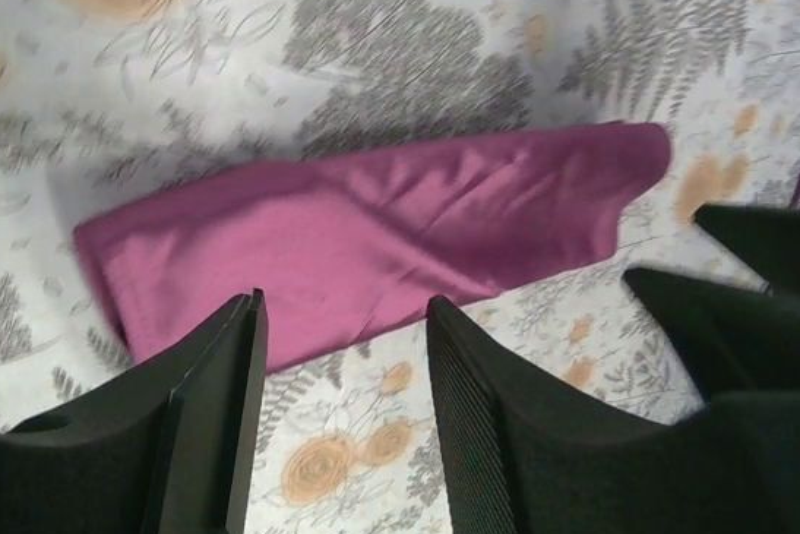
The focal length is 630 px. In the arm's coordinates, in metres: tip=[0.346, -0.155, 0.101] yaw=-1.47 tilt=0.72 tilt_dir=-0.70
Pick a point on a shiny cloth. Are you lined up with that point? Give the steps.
Shiny cloth: at (372, 230)
Going straight down, the gripper lands at: (222, 203)
Gap right in the image ~ 0.057 m
Gap up in the image ~ -0.021 m
Image right, in the arm's axes = (cos(yaw), sin(yaw)) = (cos(-1.47), sin(-1.47)) = (0.101, -0.995)
Image up, in the arm's axes = (-sin(yaw), cos(yaw)) = (0.995, 0.101)
Move = gap right * image right + gap up * image up = 0.057 * (0.101, -0.995) + (-0.021) * (0.995, 0.101) = (-0.015, -0.059) m
Goal = tip + move = (0.346, -0.155) + (-0.015, -0.059) = (0.331, -0.214) m
Length of the move = sqrt((-0.015)**2 + (-0.059)**2) = 0.061 m
Lined up (within 0.02 m)? 0.061 >= 0.02, so no
